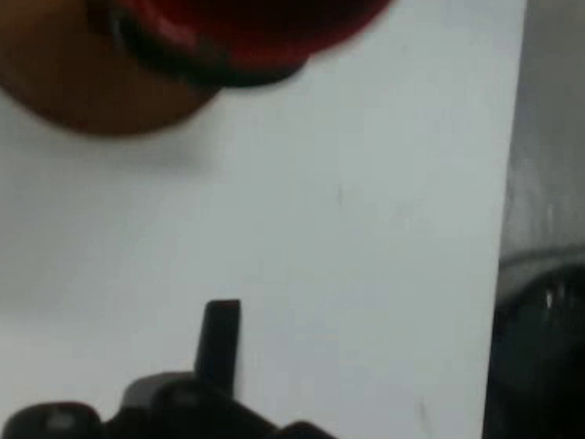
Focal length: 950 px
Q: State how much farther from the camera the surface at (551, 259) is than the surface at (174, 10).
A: Approximately 32.0 in.
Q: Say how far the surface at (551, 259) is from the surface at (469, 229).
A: They're about 24.6 in apart.
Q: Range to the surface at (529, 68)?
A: Roughly 45.3 in from the viewpoint.
